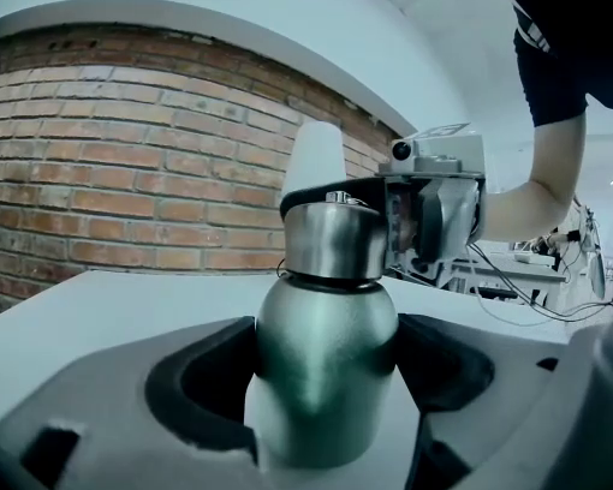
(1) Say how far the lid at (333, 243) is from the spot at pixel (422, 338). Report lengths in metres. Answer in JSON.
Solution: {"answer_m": 0.059}
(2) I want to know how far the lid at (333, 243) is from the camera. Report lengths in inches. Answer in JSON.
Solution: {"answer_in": 2.9}
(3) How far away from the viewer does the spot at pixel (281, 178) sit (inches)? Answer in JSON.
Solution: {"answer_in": 20.7}
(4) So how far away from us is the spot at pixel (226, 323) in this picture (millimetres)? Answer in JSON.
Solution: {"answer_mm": 85}
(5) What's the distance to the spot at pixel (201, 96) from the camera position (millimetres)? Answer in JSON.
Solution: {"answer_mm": 377}
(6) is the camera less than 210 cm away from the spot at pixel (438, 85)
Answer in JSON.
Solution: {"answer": true}
